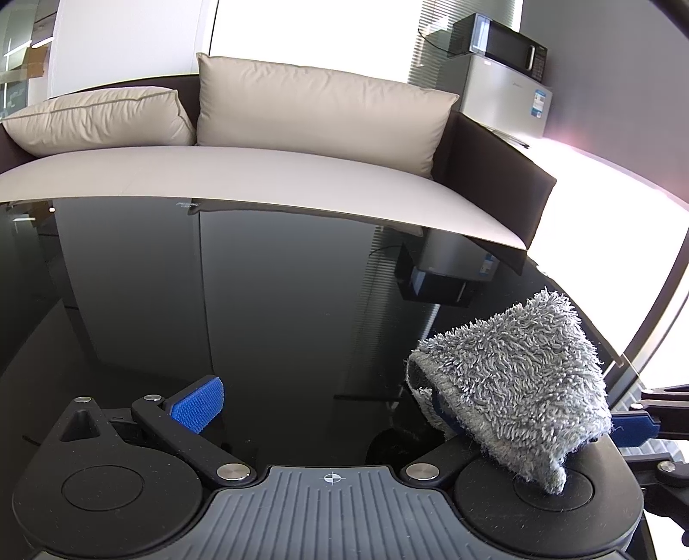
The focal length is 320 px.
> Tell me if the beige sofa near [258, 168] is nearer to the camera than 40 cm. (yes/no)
no
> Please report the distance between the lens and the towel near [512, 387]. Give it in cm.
about 7.6 cm
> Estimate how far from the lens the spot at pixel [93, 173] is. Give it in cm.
about 63.6 cm
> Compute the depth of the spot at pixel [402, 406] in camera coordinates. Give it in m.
about 0.208 m
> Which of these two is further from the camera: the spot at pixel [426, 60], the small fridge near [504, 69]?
the spot at pixel [426, 60]
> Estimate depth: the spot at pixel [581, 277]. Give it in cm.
about 109.3 cm
